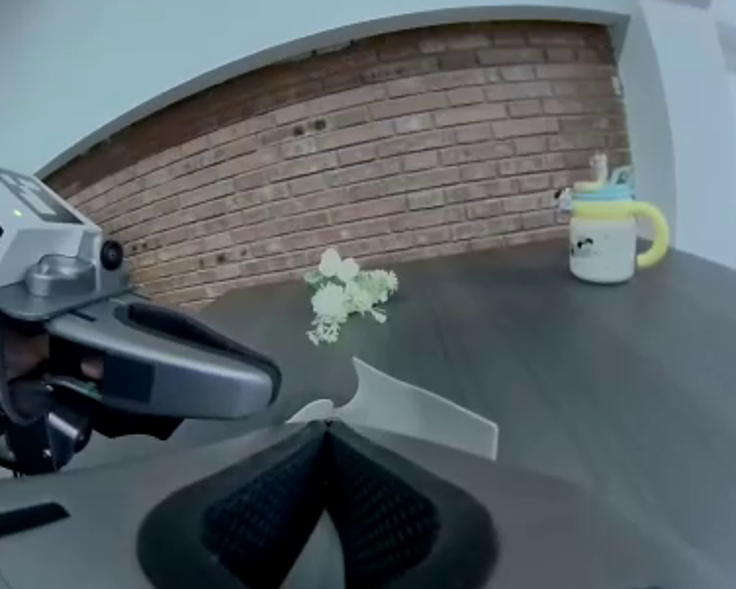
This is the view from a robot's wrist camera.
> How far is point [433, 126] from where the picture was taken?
Roughly 0.822 m
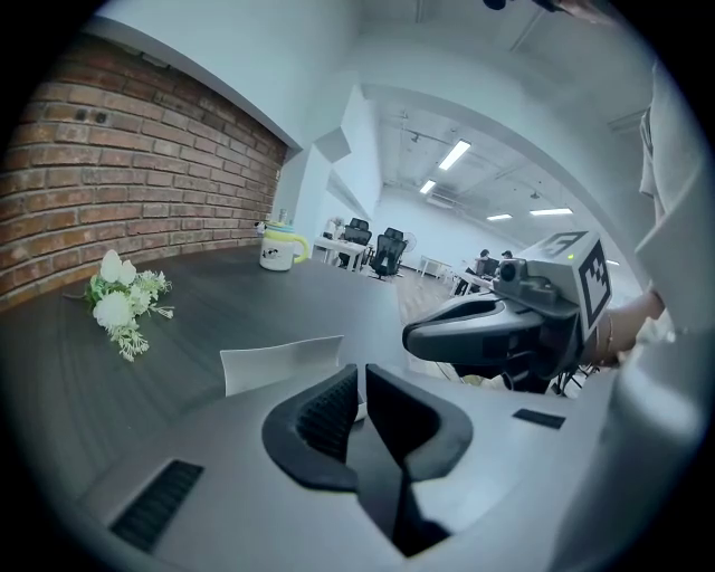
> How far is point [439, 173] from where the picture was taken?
Roughly 3.762 m
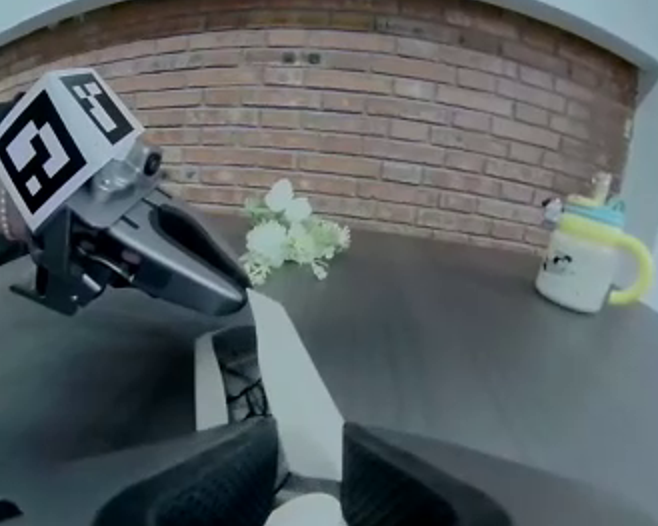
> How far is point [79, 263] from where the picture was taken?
Roughly 0.167 m
